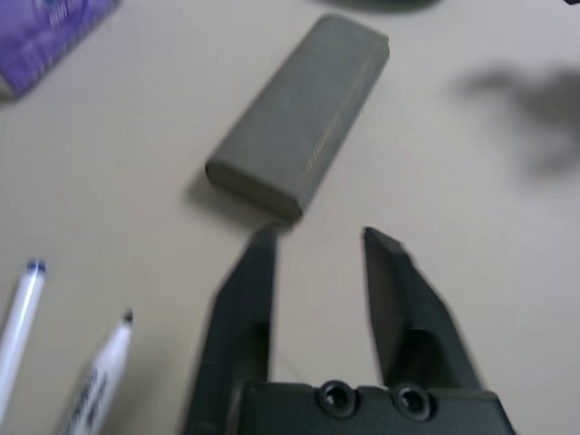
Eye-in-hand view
How wide does the hand have to open to take the case? Reply in plain English. Answer: The physical width of the case comes out to 5.7 centimeters.
The case is how far from the camera? Reply in plain English. Answer: Looking through the camera, the case is about 20.6 centimeters away.
